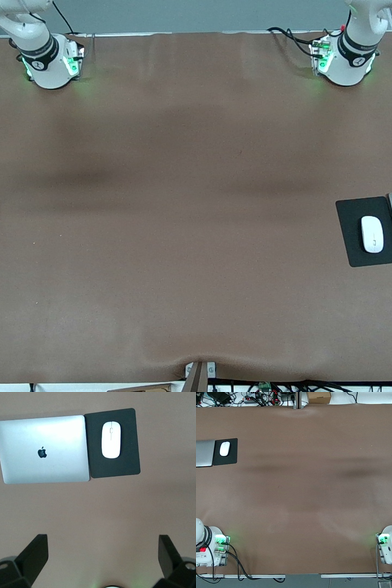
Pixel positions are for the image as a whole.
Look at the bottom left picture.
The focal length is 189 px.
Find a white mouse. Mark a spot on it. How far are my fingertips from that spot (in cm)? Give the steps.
Where the fingertips would meet: at (103, 544), depth: about 16.4 cm
White mouse: at (110, 439), depth: about 58.1 cm
Forward = object depth - fingertip depth = 58.1 - 16.4 = 41.7 cm
Right of the fingertips: about -0.3 cm
Down from the fingertips: about -16.5 cm
Straight-line distance = sqrt(forward^2 + right^2 + down^2) = sqrt(41.7^2 + (-0.3)^2 + (-16.5)^2) = 44.8 cm
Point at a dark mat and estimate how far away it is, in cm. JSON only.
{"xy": [126, 464], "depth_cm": 61.1}
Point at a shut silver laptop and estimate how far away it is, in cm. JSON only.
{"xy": [43, 449], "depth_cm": 61.1}
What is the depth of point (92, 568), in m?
0.696
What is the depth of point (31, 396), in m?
0.590
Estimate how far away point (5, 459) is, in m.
0.632
